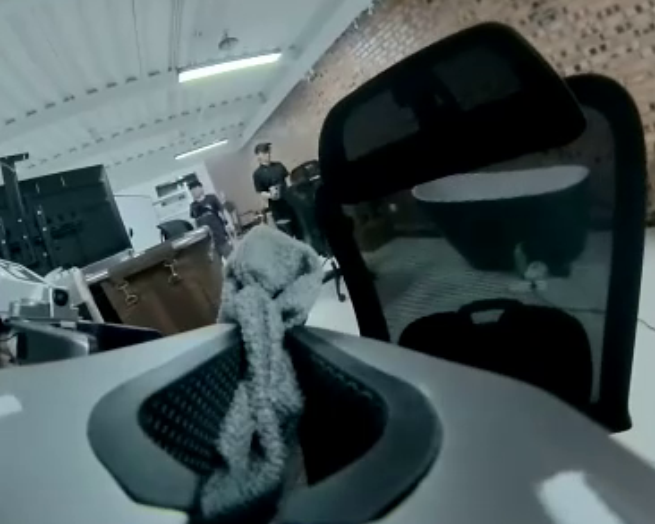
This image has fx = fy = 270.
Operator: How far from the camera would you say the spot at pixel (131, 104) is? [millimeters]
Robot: 2468
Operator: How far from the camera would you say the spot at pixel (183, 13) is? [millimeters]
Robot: 1465
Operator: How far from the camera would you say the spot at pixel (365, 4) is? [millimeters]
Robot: 1921
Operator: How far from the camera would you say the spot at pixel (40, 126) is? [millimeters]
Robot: 1635
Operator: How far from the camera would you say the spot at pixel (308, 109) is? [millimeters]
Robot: 3433
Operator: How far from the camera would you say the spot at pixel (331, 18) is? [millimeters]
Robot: 2249
